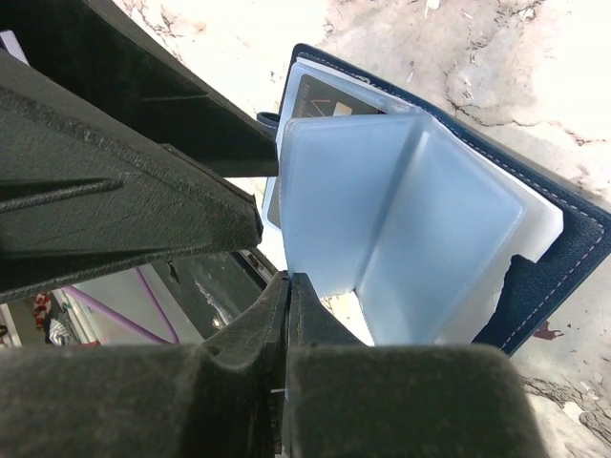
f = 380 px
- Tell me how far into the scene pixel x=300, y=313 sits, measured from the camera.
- ~9.8 cm
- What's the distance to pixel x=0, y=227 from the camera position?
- ~8.8 cm
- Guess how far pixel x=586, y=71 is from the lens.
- ~11.4 cm
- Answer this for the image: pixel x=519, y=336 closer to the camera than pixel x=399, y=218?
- Yes
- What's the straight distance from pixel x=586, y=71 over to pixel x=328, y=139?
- ~8.2 cm
